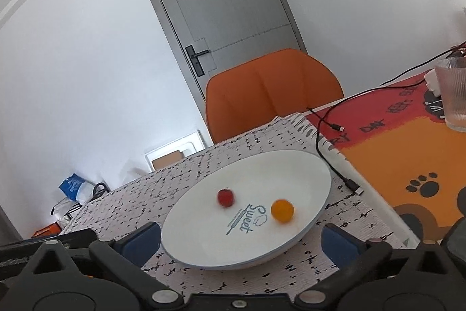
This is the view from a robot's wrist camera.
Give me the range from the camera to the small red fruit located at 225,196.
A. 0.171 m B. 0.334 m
B
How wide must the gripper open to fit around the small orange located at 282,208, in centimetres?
2.6 cm
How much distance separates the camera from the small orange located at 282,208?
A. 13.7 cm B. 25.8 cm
B
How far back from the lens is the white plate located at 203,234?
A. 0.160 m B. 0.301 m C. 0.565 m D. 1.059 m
B
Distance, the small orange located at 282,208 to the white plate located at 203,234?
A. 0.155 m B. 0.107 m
B
